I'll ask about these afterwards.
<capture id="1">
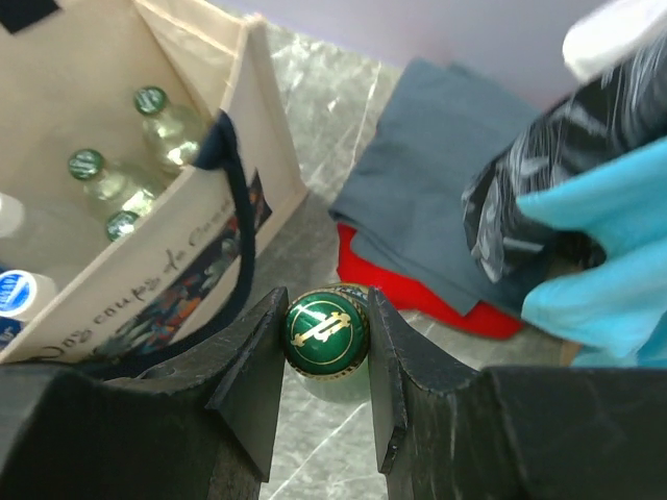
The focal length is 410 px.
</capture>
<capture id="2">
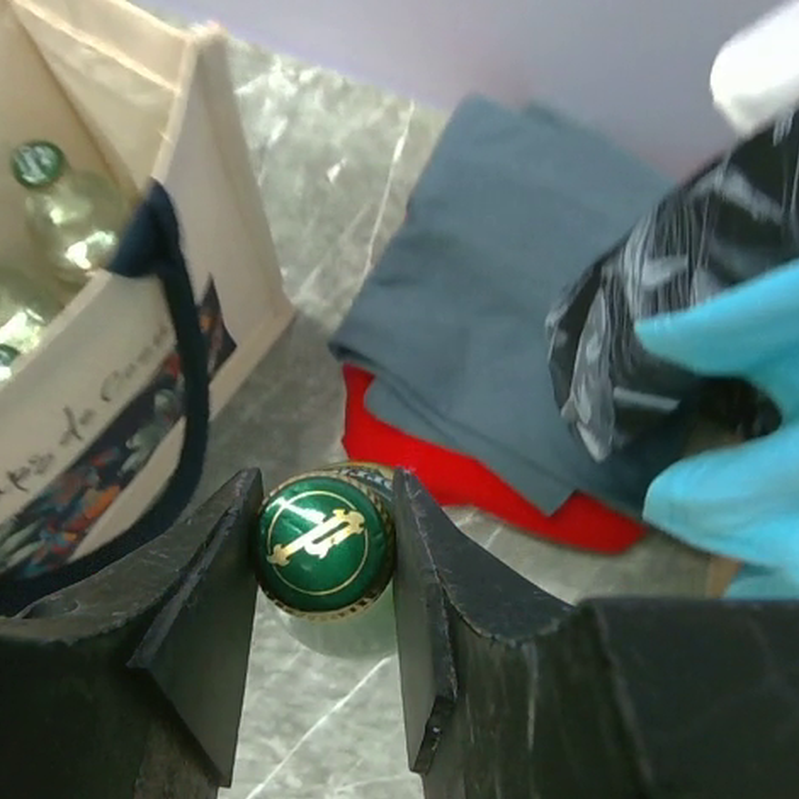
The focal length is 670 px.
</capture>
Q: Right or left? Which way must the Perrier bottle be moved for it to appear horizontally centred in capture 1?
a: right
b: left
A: a
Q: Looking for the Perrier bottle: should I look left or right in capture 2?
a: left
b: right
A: a
